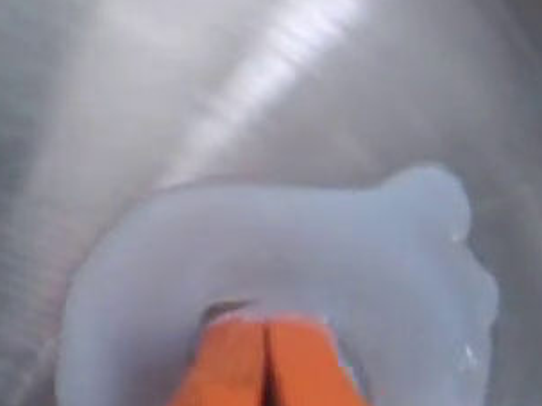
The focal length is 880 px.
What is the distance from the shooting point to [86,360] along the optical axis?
11.7 centimetres

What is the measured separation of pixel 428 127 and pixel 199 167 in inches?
1.31

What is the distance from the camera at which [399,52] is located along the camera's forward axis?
120mm

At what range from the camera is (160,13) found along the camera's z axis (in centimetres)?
10.9

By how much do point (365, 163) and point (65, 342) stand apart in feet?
0.154

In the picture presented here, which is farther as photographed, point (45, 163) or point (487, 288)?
point (487, 288)

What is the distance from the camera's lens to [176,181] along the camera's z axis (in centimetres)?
11.5

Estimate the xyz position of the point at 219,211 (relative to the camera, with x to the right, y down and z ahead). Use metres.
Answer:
(-0.007, 0.001, 0.118)

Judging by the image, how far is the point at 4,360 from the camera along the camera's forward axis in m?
0.114

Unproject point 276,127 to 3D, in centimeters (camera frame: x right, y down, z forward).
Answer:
(0.1, -1.0, 11.8)

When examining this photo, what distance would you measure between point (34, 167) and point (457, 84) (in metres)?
0.059

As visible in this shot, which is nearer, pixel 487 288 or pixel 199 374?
pixel 199 374

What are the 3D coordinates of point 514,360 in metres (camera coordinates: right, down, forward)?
(0.037, 0.024, 0.136)

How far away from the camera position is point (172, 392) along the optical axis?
0.398ft

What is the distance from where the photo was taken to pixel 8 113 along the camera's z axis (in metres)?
0.107

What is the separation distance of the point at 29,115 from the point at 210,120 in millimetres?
23

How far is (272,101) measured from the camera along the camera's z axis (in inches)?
4.60

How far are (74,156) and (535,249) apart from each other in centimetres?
6.9

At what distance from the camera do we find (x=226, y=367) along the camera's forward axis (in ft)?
0.330

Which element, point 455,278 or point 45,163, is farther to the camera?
point 455,278
